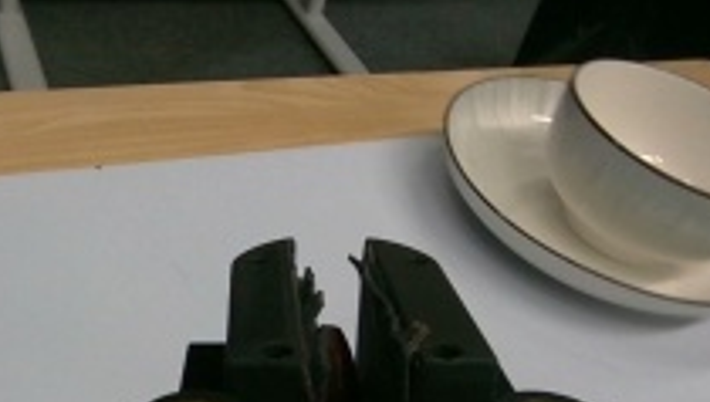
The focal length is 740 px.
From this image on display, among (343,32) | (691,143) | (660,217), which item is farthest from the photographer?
(343,32)

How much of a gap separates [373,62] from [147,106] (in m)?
1.539

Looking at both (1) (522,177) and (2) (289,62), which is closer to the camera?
(1) (522,177)

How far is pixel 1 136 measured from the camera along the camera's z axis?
363mm

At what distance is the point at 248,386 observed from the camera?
78 millimetres

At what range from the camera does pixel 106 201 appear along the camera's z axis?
0.321 meters

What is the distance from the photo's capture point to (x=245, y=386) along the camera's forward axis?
3.06 inches

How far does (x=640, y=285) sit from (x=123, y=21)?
1.605m

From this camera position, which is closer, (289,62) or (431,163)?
(431,163)

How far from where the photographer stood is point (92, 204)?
31.5cm

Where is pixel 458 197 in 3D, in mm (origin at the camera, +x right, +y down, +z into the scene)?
(53, -1, 399)

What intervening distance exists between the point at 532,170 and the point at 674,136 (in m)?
0.070

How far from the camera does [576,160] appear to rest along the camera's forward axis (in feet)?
1.143

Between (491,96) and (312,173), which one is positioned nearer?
(312,173)

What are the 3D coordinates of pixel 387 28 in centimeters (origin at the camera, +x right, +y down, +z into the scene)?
(7.8, -46.6, 209.9)

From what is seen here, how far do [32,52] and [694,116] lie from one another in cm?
137.7

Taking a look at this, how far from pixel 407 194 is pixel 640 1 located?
126.8cm

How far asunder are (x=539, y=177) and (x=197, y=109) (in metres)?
0.196

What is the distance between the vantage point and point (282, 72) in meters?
1.744

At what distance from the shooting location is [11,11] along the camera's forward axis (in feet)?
5.065

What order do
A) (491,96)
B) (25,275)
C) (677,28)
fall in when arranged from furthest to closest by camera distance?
(677,28), (491,96), (25,275)

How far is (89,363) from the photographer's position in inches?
9.89

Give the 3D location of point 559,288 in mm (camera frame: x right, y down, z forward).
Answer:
(96, 43, 363)
